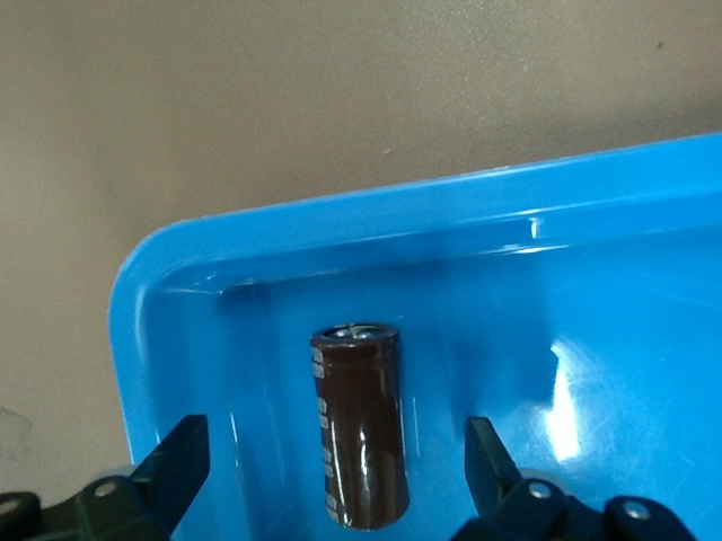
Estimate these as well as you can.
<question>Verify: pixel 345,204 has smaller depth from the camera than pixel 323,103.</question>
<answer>Yes</answer>
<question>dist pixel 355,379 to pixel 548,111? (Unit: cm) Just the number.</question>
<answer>10.7</answer>
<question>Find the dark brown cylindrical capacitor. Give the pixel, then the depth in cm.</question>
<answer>361,427, 13.7 cm</answer>
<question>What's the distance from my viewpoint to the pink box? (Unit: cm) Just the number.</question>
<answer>Not visible</answer>
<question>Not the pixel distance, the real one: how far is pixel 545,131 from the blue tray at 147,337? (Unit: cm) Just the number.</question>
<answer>15.0</answer>
